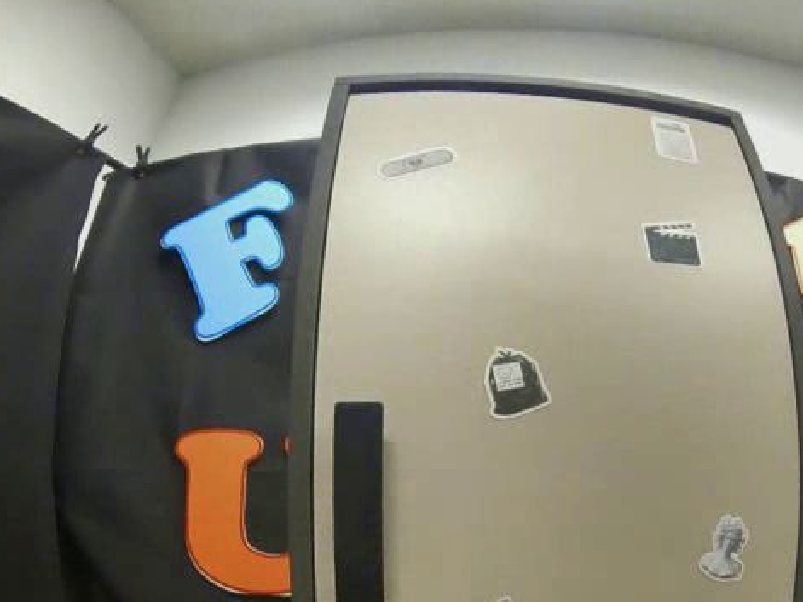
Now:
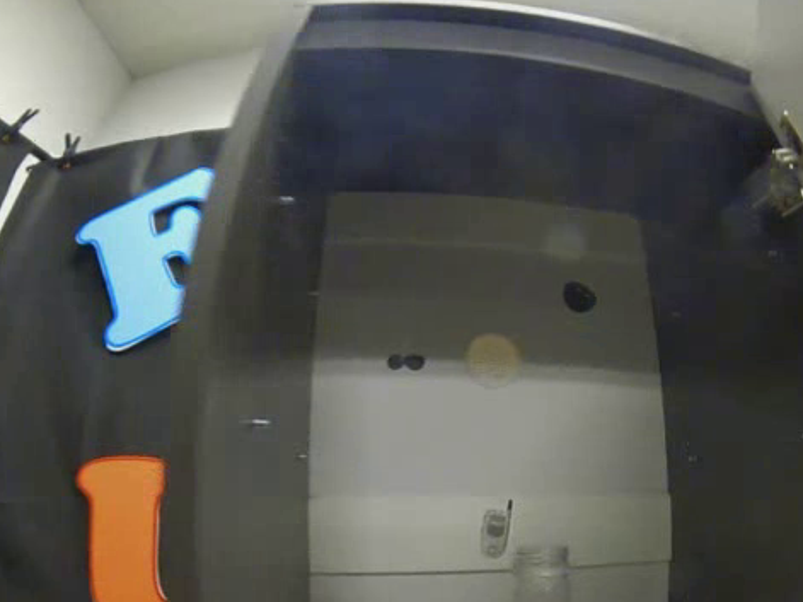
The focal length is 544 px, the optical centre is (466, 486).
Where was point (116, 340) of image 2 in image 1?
[205, 332]
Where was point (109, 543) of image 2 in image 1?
[205, 503]
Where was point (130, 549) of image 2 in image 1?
[224, 508]
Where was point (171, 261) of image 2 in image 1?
[248, 264]
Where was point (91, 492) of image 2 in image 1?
[188, 459]
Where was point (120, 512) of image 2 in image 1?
[214, 476]
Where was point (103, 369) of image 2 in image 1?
[194, 356]
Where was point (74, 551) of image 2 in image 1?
[172, 511]
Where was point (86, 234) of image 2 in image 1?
[169, 239]
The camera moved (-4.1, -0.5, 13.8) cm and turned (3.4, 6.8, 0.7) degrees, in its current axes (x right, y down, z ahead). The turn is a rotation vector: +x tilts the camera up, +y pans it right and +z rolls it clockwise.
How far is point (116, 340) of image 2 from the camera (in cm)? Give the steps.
In image 1: (205, 332)
Lens distortion: too large to triangulate
Depth ≈ 62.1 cm
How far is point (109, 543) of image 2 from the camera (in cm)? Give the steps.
In image 1: (205, 503)
Lens distortion: too large to triangulate
Depth ≈ 56.4 cm
